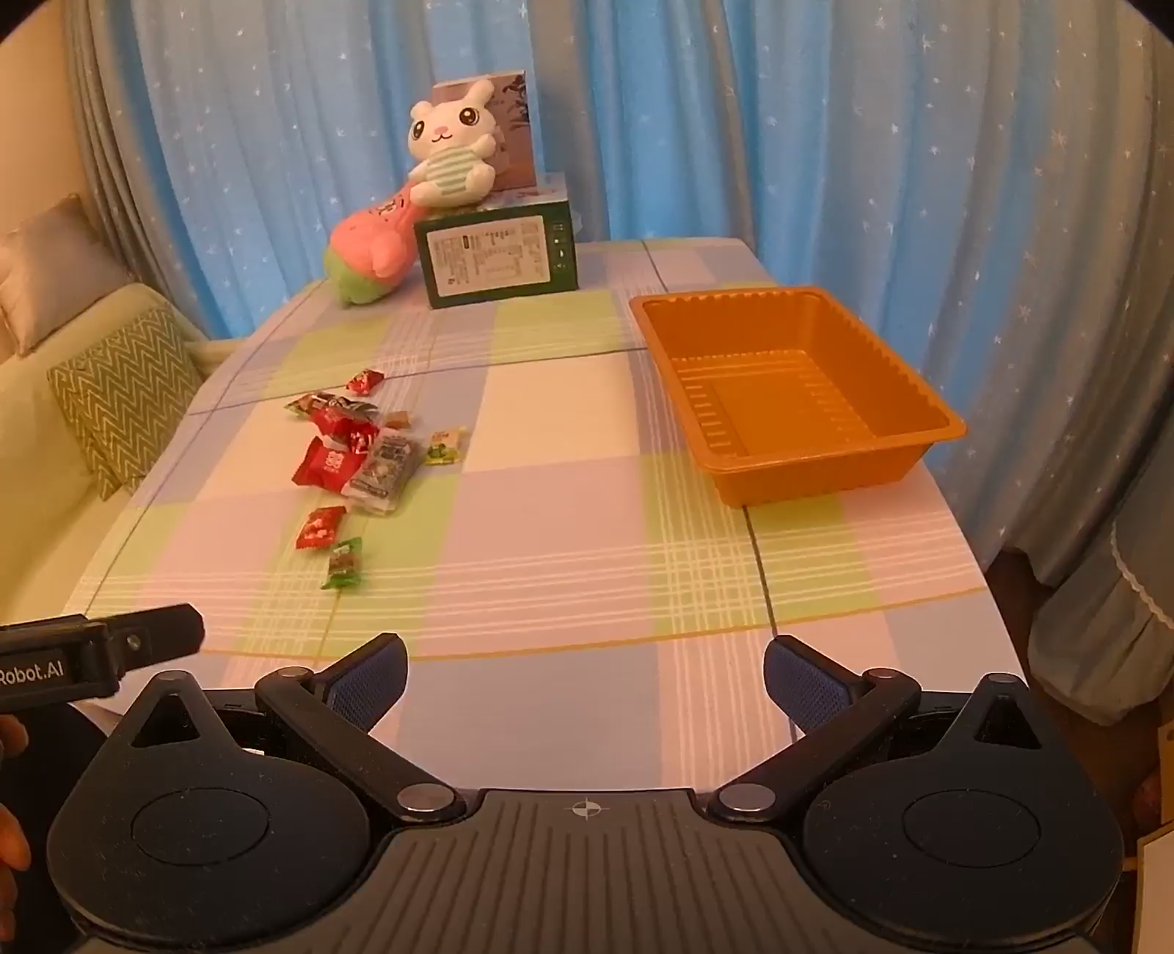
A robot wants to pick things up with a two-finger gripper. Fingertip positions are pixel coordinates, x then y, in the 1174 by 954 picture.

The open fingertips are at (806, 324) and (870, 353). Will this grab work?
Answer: No

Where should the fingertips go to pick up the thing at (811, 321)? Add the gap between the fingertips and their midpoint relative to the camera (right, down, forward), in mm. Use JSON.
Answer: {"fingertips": [[634, 389], [688, 387]], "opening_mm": 45, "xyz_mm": [66, -99, 452]}

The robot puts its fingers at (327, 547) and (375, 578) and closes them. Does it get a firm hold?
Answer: No

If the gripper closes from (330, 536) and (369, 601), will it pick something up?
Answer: No

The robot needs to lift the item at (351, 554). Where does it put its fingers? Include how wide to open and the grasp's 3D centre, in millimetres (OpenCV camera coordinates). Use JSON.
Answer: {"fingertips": [[324, 567], [373, 565]], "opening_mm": 42, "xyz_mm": [-172, 44, 379]}

